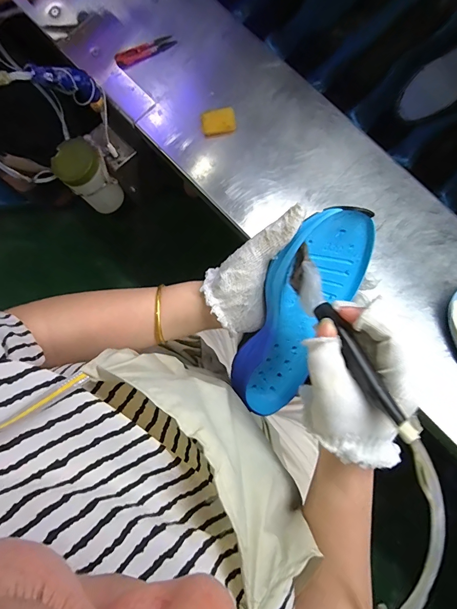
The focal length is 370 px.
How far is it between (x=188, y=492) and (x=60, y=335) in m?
0.18

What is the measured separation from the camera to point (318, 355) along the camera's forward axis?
0.862ft

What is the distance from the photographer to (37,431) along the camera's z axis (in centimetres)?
21.4

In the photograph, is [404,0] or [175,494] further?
[404,0]

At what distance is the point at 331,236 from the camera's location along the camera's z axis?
32.0 cm

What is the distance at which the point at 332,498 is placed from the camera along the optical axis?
0.28m

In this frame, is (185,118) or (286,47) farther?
(286,47)

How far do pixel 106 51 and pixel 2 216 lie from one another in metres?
0.93

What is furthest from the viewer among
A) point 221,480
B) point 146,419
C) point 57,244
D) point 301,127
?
point 57,244

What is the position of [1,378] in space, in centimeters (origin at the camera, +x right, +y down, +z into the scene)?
(-12.4, 4.1, 20.2)

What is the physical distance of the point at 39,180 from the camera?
606 mm

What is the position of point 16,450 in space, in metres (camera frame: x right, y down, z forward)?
(-0.116, 0.080, 0.204)

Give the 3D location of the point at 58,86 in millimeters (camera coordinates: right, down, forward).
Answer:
(-227, -291, 497)

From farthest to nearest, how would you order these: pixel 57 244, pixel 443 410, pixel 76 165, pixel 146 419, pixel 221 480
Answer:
pixel 57 244
pixel 76 165
pixel 443 410
pixel 146 419
pixel 221 480

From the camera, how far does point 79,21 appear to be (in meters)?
0.63

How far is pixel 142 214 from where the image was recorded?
1346 mm

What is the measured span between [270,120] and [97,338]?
0.43 metres

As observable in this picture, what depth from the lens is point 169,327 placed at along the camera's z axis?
1.181 feet

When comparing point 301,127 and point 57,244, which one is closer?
point 301,127

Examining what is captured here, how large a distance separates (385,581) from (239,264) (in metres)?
1.24

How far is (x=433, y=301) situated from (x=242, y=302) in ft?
1.07

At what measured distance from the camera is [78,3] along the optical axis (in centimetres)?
61.9
